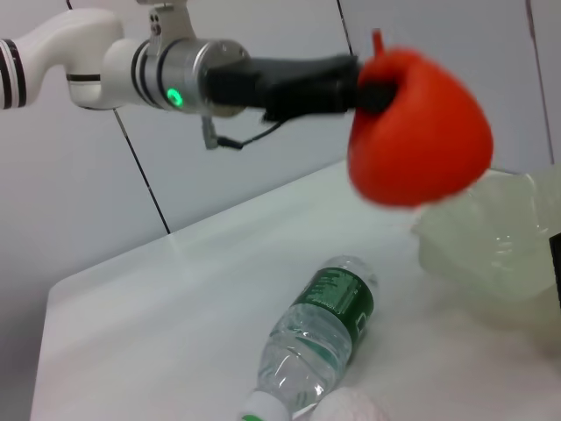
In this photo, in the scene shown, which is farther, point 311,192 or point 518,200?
point 311,192

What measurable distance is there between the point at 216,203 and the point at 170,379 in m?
0.442

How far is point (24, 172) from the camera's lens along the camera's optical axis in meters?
0.779

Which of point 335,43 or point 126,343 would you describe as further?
point 335,43

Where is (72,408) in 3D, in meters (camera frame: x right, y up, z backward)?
(-0.196, -0.180, -0.491)

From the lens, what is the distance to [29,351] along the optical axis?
83.9cm

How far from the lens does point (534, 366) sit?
1.192 feet

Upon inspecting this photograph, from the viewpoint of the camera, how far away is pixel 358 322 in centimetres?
41.9

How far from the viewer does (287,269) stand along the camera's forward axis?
616 millimetres

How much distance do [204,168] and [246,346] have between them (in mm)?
436

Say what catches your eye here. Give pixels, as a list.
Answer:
- orange (422,132)

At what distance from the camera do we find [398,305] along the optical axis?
1.574 ft

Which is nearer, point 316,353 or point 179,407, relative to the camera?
point 316,353

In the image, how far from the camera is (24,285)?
816mm

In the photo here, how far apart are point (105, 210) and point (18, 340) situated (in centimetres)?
24.1

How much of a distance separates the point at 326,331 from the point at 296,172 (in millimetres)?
561

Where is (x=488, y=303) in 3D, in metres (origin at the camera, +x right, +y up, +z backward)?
(0.166, -0.075, -0.440)

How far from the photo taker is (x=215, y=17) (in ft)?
2.681
